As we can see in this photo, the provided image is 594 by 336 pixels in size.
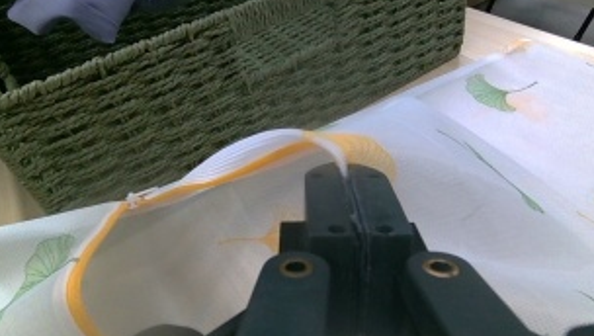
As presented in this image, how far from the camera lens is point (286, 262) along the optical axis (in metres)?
0.07

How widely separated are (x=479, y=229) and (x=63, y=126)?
0.25 metres

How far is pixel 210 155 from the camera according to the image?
1.005 ft

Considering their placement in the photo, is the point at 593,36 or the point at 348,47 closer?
the point at 348,47

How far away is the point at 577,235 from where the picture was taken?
0.24 meters

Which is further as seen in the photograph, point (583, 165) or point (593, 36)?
point (593, 36)

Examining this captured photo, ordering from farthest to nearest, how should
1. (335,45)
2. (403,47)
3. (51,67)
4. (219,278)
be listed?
(51,67), (403,47), (335,45), (219,278)

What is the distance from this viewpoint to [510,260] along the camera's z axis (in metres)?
0.23

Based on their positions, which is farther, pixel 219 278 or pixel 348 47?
pixel 348 47

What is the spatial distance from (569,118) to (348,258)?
31.6 cm

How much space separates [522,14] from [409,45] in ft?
5.42

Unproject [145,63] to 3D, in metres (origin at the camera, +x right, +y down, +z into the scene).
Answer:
(-0.088, -0.061, 0.250)

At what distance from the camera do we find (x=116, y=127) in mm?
260

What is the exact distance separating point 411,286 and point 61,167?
246mm

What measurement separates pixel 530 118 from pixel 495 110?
2.7cm

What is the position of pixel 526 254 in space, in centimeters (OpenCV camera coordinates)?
(12.9, 4.9, 23.5)

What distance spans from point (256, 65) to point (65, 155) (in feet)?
0.43

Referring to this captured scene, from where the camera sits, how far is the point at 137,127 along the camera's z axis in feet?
0.88

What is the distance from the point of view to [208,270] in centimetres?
21.3

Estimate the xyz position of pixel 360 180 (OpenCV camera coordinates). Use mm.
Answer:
(16, 3, 106)

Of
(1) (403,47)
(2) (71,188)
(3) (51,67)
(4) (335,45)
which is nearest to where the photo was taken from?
(2) (71,188)

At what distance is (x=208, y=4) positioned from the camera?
20.13 inches

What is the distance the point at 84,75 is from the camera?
0.773 ft
